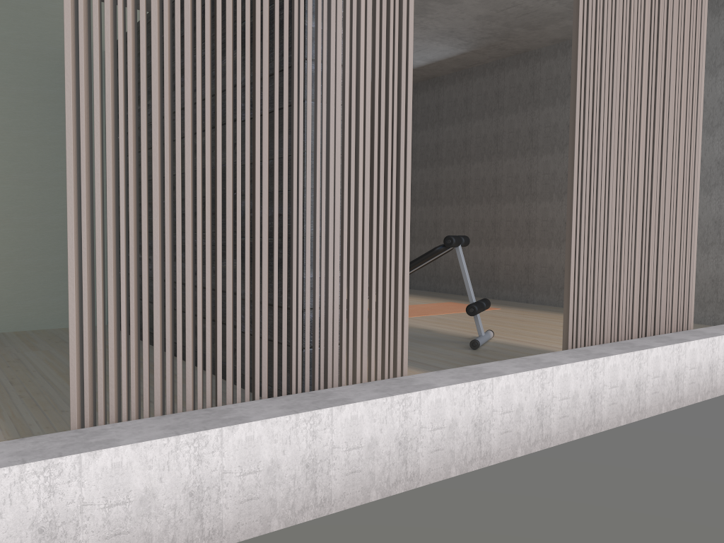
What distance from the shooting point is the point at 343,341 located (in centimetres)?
205

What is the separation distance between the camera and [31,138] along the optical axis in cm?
461

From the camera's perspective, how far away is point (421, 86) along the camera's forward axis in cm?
830

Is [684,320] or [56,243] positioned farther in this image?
[56,243]

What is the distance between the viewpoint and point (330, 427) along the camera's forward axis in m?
1.78

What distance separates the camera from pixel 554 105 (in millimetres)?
6614

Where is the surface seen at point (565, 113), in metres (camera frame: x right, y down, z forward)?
(2.12, -1.64, 6.51)

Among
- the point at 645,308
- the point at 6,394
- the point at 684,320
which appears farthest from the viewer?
the point at 684,320

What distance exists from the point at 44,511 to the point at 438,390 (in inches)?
45.5

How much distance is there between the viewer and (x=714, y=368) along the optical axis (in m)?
3.14

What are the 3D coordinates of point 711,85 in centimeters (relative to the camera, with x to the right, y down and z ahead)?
(297, -158, 533)

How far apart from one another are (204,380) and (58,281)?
224 centimetres

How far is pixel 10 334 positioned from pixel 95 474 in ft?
12.0

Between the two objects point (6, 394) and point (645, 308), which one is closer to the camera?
point (6, 394)

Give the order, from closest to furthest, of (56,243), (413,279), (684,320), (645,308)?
1. (645,308)
2. (684,320)
3. (56,243)
4. (413,279)

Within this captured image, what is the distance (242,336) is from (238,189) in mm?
1347

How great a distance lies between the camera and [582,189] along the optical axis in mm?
2764

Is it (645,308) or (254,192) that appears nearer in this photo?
(254,192)

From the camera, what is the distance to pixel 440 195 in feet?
26.4

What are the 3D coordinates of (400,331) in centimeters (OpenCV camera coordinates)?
(13, 21, 218)

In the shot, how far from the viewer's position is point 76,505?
1.39 metres

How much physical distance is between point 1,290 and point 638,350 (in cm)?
424

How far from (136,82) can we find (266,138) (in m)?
0.38
